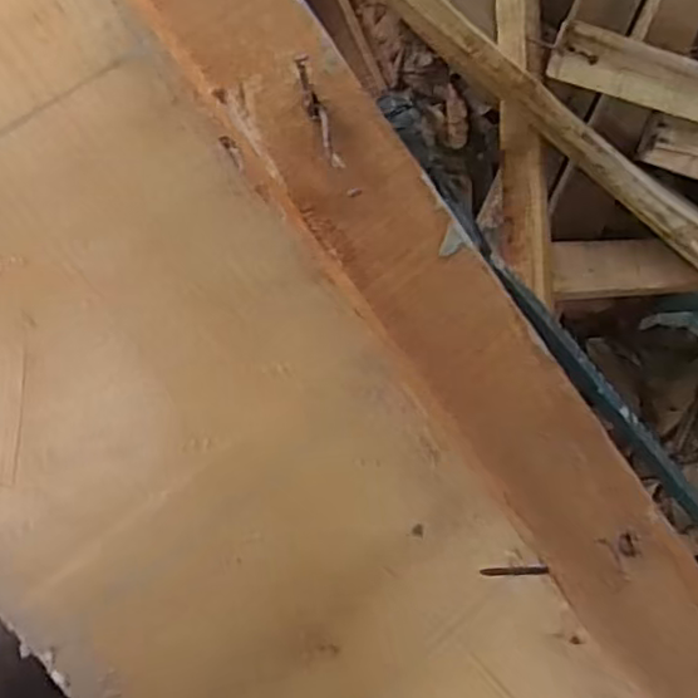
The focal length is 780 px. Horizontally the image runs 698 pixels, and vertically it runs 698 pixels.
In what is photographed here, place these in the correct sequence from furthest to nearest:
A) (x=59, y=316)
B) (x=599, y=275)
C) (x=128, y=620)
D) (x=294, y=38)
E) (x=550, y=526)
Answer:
(x=599, y=275) → (x=128, y=620) → (x=59, y=316) → (x=550, y=526) → (x=294, y=38)

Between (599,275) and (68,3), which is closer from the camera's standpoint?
(68,3)

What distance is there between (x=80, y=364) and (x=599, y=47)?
530 millimetres

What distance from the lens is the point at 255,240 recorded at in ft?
1.41

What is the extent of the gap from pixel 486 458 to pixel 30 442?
238 mm

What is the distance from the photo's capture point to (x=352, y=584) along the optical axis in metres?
0.50

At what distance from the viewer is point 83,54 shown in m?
0.39

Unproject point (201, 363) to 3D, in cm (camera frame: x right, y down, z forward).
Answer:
(-8.1, 0.6, 44.3)

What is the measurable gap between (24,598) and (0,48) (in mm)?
288

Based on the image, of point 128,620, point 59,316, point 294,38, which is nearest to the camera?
point 294,38

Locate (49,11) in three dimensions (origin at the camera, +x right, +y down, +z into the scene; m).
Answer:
(-0.150, -0.170, 0.380)

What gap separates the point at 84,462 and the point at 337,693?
21.4cm

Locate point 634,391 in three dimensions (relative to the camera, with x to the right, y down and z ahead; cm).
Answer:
(32.8, 4.5, 90.2)

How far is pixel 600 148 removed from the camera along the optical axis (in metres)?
0.73

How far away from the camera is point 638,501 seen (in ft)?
1.21

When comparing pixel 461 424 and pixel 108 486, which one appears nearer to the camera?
pixel 461 424

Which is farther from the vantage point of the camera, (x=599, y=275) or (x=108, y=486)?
(x=599, y=275)

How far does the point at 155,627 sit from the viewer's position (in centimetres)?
47.9

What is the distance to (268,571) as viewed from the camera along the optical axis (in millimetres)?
486

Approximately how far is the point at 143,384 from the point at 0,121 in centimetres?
15.5

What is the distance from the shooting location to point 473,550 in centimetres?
51.6

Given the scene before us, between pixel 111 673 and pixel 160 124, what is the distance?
30.6 cm

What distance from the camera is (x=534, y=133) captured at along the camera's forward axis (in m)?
0.73
